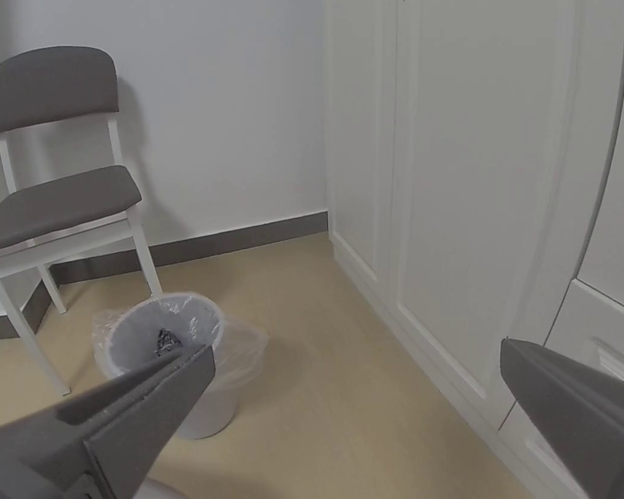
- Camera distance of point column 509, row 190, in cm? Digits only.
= 34.6
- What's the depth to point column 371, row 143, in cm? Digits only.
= 65.9
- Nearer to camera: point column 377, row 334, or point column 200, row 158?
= point column 377, row 334
